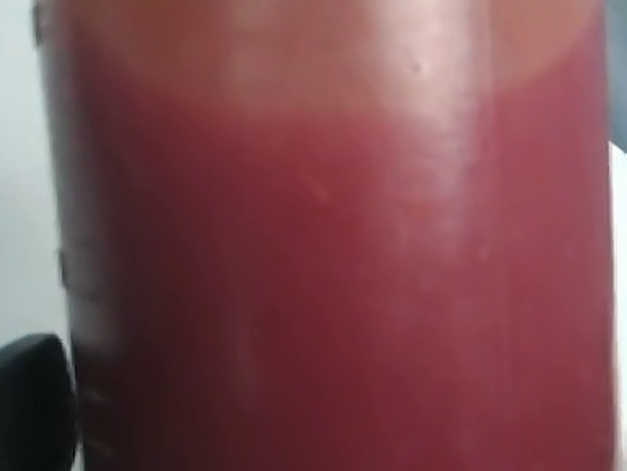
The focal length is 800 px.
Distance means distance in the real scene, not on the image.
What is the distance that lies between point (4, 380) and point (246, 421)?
0.038 m

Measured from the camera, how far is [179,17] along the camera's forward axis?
74mm

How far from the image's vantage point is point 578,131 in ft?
0.263

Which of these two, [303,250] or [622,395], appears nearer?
[303,250]

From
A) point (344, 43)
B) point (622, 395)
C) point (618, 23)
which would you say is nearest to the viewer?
point (344, 43)

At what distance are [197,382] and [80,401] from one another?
2.3 cm

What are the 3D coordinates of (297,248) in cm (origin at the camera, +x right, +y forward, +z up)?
(-0.1, 7.4, -0.1)

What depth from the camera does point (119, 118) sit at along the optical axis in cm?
8.0

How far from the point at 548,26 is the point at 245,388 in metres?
0.045

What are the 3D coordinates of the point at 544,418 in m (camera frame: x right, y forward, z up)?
(0.023, 0.080, -0.018)

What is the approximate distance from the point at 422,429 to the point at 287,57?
0.120ft

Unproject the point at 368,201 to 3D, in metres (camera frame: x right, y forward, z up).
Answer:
(0.005, 0.073, 0.003)

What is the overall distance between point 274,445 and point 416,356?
0.62 inches

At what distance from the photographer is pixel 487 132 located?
7.4cm

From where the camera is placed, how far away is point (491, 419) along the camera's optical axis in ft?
0.254

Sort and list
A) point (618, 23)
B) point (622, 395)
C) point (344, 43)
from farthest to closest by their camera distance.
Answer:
point (618, 23)
point (622, 395)
point (344, 43)

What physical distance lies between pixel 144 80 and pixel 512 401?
0.154 ft

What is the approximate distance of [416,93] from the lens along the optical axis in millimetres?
72

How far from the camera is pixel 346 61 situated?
0.071 m

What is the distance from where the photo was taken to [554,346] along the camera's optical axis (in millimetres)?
80

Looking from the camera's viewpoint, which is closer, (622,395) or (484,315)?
(484,315)

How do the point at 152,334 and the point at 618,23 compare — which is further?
the point at 618,23

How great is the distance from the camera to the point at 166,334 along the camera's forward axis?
8.0 cm
